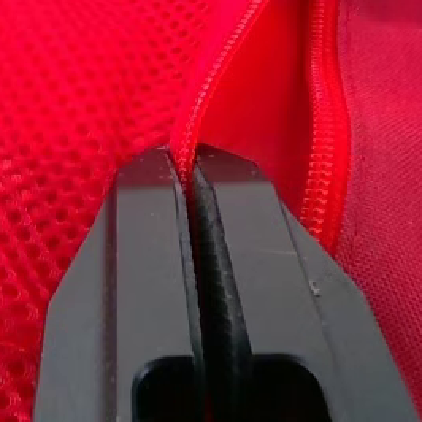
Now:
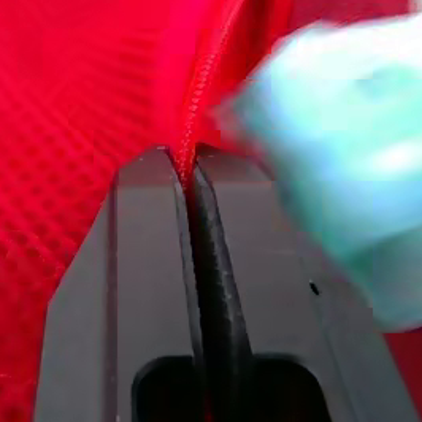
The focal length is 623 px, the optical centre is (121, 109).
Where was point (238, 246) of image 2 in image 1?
on the gripper
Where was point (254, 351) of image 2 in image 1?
on the gripper
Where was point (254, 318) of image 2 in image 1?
on the gripper
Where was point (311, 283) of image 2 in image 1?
on the gripper
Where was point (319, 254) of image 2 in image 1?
on the gripper
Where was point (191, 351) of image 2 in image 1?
on the gripper
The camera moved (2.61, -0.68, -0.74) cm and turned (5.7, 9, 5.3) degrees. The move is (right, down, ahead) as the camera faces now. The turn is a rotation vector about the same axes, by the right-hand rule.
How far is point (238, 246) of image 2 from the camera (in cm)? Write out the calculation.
Match in image 1: it moves with the camera, so can't triangulate
Depth ≈ 6.7 cm
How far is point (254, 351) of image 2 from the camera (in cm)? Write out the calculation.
Match in image 1: it moves with the camera, so can't triangulate
Depth ≈ 5.7 cm
